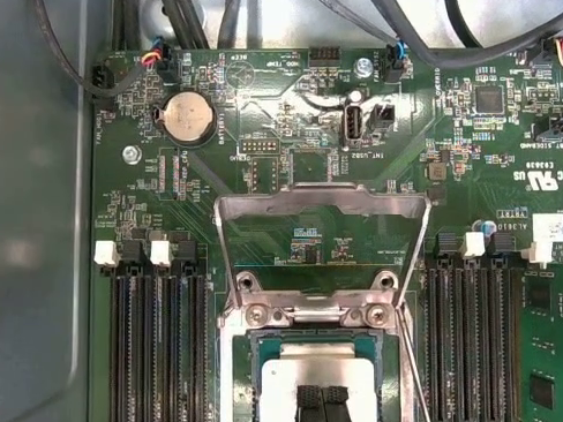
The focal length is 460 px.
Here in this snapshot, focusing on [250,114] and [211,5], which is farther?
[211,5]

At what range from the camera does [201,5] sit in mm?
212

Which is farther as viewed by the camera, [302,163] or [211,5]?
[211,5]

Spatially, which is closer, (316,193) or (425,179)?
(316,193)

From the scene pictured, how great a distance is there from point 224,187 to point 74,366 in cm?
8.9

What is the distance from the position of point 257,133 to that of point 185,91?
3.4cm

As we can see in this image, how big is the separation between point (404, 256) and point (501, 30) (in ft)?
0.37

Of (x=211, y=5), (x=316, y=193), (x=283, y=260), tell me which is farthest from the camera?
(x=211, y=5)

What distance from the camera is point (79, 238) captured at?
7.09 inches

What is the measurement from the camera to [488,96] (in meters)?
0.19

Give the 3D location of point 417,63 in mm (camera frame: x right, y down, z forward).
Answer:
(56, -61, 189)

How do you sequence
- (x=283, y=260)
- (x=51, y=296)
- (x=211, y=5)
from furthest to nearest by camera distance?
(x=211, y=5), (x=283, y=260), (x=51, y=296)

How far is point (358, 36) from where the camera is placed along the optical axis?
20.4 cm

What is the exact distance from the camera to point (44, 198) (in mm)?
159

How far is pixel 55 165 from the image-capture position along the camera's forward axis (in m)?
0.17

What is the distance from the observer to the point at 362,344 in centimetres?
17.2

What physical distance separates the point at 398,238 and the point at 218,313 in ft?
0.25

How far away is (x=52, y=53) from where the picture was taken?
166 millimetres

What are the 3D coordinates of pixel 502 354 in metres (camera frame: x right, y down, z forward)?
(0.086, 0.056, 0.172)

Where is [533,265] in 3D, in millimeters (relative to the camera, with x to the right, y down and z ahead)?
(92, 20, 163)

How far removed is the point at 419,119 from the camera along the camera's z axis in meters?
0.19

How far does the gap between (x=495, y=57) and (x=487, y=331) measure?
0.355 feet

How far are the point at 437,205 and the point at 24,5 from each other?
16.1 centimetres
